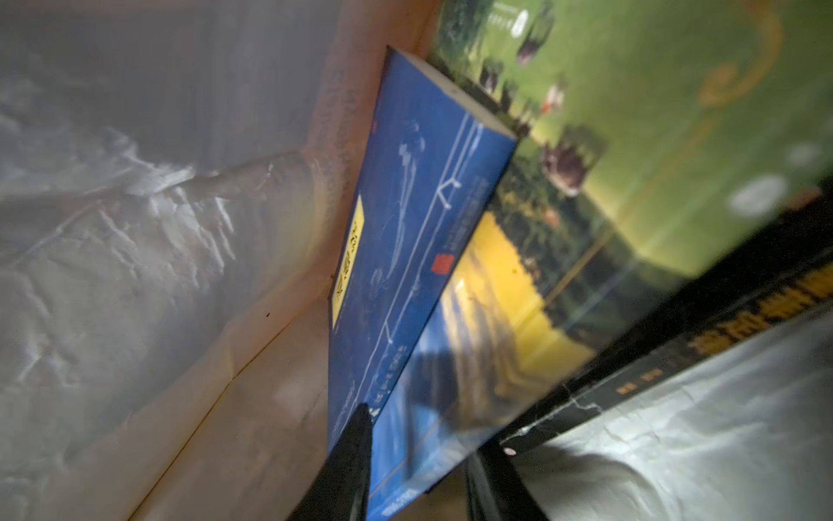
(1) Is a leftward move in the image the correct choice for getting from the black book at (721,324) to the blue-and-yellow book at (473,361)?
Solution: yes
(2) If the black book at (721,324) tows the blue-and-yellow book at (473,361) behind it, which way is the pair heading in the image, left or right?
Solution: right
